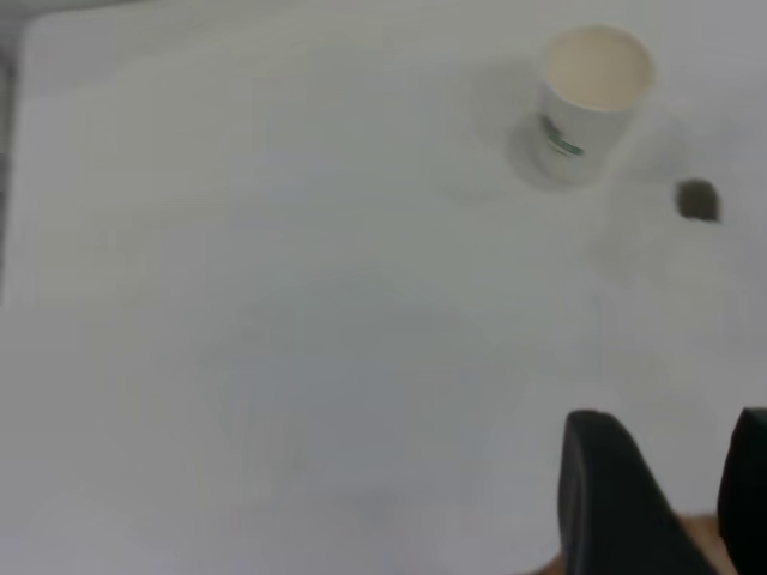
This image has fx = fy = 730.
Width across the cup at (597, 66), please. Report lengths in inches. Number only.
3.0
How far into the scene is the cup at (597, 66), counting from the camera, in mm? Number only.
610
